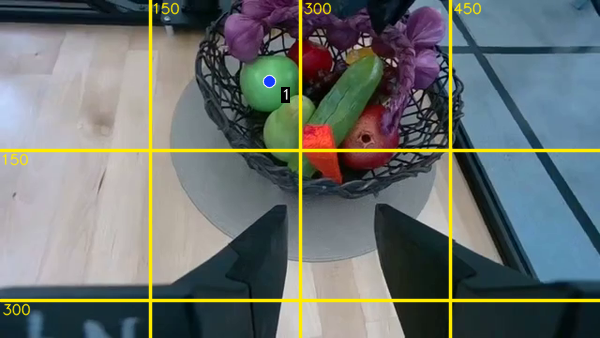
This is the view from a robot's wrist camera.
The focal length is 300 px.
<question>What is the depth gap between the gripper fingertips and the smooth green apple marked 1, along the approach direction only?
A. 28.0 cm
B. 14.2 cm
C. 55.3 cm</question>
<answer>A</answer>
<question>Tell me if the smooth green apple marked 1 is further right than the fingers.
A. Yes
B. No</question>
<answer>B</answer>
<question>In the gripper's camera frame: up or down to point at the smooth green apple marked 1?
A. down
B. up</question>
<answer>B</answer>
